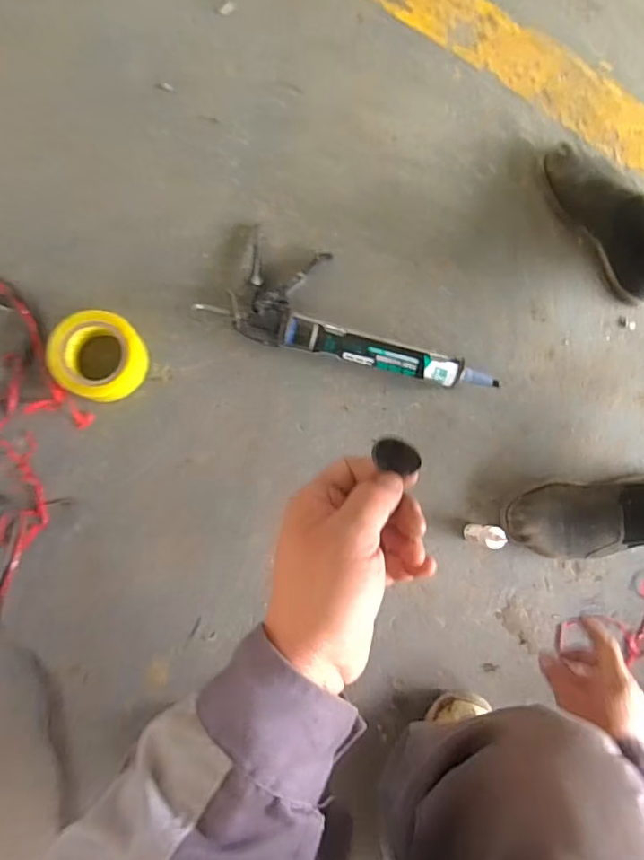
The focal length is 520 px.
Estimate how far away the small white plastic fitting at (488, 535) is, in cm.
72.2
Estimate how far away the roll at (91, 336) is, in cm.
70.3
